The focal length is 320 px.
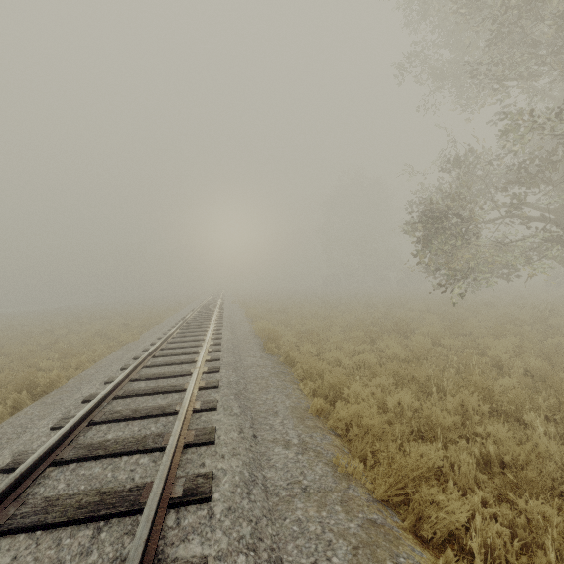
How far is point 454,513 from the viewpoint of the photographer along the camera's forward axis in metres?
3.22

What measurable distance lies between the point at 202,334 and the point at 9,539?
32.5 ft

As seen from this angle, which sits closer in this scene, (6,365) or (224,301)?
(6,365)

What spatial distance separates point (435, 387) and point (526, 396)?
4.69 feet

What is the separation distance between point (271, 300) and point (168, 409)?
28.9m

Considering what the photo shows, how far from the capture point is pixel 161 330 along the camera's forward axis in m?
15.4

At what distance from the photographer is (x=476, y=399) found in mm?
5334

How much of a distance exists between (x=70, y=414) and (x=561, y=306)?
19.0 metres

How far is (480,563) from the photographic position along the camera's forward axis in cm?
270

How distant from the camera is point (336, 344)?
10.7m

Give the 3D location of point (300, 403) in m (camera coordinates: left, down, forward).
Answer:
(-0.33, 2.26, 5.82)

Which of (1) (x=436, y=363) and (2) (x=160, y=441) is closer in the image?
(2) (x=160, y=441)

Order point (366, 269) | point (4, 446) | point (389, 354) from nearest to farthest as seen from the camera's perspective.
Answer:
1. point (4, 446)
2. point (389, 354)
3. point (366, 269)

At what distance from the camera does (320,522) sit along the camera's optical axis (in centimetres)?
287

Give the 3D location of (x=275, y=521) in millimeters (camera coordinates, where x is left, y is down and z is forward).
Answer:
(65, 2237, 2898)

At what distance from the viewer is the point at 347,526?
284cm

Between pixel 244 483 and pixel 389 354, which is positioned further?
pixel 389 354

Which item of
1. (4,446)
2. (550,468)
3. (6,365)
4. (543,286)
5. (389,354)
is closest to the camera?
(550,468)

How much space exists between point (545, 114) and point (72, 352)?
1565cm

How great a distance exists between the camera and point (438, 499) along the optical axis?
10.6 ft

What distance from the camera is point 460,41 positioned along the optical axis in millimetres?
14919

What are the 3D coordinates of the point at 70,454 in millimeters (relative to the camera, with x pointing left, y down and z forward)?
(2652, 2171, 3862)

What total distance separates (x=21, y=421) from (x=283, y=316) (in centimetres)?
1452
